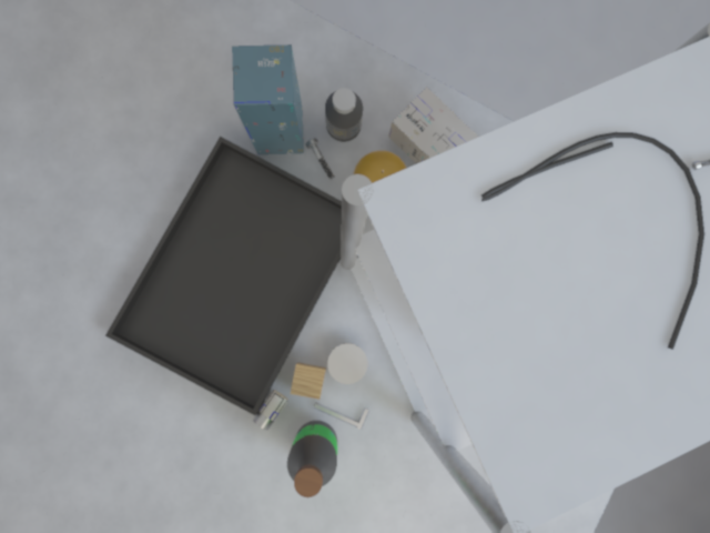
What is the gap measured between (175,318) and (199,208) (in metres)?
0.16

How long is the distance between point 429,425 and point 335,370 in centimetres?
16.6

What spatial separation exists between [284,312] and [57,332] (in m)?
0.32

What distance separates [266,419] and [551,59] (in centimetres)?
149.6

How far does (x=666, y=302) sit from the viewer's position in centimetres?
41.2

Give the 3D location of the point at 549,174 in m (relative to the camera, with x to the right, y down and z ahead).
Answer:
(0.130, -0.061, 0.418)

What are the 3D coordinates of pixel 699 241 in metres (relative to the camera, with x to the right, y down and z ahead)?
(0.228, -0.016, 0.412)

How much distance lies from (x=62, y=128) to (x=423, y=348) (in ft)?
2.06

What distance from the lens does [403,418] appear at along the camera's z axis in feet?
2.95

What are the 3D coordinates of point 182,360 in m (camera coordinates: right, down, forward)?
(-0.242, 0.132, 0.896)

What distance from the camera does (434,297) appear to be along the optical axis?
0.41 metres

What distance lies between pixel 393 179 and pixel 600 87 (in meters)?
0.16

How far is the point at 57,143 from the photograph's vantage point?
3.025 ft

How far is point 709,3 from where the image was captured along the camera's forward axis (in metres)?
1.92

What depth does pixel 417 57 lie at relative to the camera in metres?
1.88

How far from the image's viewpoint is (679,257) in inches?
16.33

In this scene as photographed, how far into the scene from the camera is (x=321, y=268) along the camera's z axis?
91.2 cm

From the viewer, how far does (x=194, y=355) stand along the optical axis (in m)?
0.90
